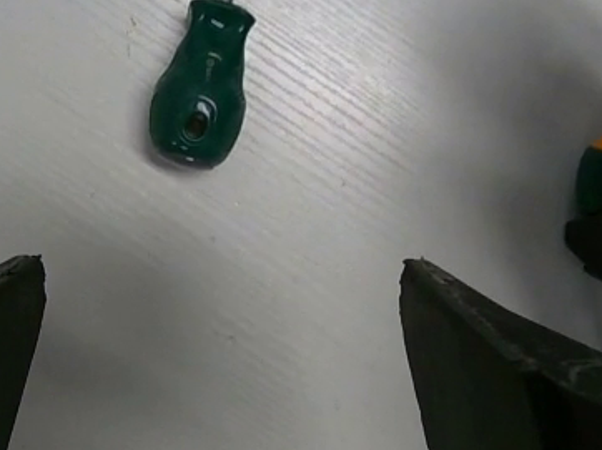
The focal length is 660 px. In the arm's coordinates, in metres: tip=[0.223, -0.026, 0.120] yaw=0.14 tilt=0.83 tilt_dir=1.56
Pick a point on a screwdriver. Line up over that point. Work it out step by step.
Screwdriver: at (197, 102)
Where the gripper would land: (184, 221)
Gap right in the image ≈ 0.002 m
Gap up in the image ≈ 0.045 m
Image right, in the arm's axes = (cos(yaw), sin(yaw)) = (cos(0.14), sin(0.14)) = (0.990, 0.140)
Image up, in the arm's axes = (-sin(yaw), cos(yaw)) = (-0.140, 0.990)
Move = gap right × image right + gap up × image up = 0.002 × (0.990, 0.140) + 0.045 × (-0.140, 0.990) = (-0.004, 0.045) m
Target = tip + move = (0.223, -0.026) + (-0.004, 0.045) = (0.219, 0.019) m
Distance to move = √((-0.004)² + 0.045²) = 0.045 m
Already lined up (within 0.02 m)? 0.045 ≥ 0.02, so no
